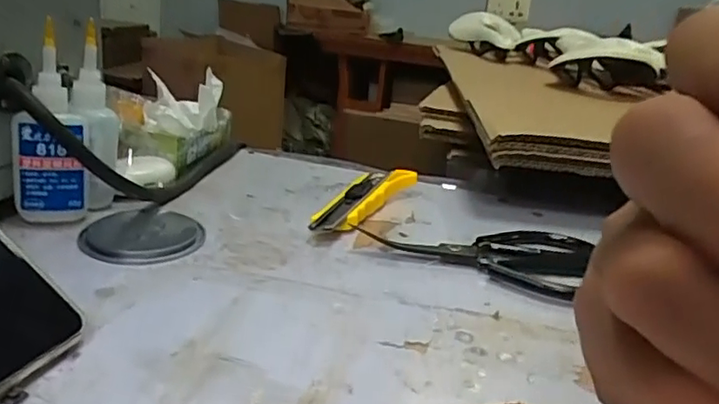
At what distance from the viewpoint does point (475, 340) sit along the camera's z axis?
13.19 inches

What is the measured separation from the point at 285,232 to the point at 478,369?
0.196 m

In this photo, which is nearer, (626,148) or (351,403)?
(626,148)

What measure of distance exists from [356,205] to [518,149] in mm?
145

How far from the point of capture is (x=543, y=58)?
3.178ft

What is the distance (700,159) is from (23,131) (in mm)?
413

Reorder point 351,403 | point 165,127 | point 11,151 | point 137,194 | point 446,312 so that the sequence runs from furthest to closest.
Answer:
1. point 165,127
2. point 137,194
3. point 11,151
4. point 446,312
5. point 351,403

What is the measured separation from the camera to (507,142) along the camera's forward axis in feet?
1.627

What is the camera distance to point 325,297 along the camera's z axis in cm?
36.3

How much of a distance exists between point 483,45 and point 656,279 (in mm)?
1017

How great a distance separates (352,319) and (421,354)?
0.153ft

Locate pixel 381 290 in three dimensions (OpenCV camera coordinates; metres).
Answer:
(0.014, 0.056, 0.378)

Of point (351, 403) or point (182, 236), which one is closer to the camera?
point (351, 403)

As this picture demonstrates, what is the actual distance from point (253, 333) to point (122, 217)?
0.179m

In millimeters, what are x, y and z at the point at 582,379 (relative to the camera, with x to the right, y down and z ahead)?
(116, 92, 309)

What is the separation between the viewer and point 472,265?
420 mm

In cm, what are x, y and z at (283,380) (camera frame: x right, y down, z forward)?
(-3.7, 8.6, 28.9)

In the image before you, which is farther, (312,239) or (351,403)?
(312,239)

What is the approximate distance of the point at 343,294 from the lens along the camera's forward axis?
369 millimetres

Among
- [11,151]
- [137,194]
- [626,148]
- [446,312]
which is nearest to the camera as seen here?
[626,148]

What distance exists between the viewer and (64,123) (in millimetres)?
414

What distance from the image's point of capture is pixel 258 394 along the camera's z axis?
27.5 centimetres

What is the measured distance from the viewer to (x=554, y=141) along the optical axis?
0.492 meters
